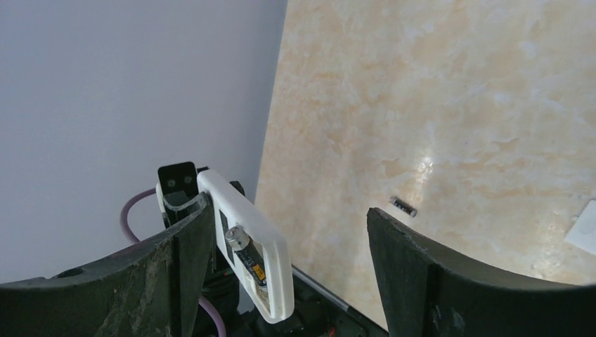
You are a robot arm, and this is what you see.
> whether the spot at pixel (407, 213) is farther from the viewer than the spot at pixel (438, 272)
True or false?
true
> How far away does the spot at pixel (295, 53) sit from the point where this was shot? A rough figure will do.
About 24 inches.
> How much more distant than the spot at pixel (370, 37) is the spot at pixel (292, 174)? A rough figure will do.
Around 5 inches deeper.
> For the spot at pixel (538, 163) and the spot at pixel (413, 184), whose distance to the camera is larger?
That's the spot at pixel (413, 184).
